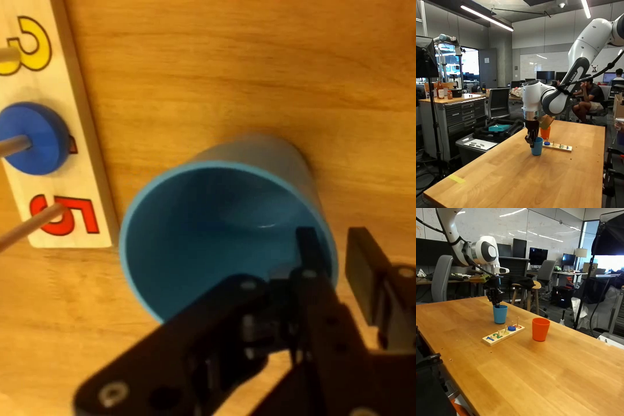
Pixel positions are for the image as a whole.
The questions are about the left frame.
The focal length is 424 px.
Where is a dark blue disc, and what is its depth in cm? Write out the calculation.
Location: (34, 139)
Edge pixels: (16, 103), (50, 172)
Size in pixels = √((50 − 16)² + (172 − 103)²) = 77 px
True size ≈ 3.7 cm
Depth = focal length × true size ÷ size in pixels = 424 × 3.7 ÷ 77 = 20.4 cm
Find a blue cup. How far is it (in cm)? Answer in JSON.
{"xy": [175, 231], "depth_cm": 19.4}
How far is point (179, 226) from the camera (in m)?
0.197
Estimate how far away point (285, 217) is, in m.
0.230
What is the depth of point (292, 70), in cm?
19.8
